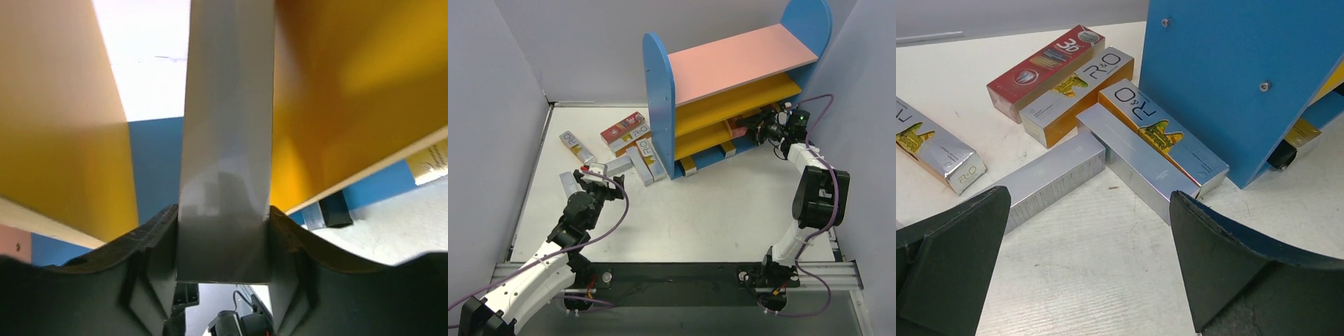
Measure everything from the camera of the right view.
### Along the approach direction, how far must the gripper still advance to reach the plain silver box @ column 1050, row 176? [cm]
11cm.

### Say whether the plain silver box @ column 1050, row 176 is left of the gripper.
Yes.

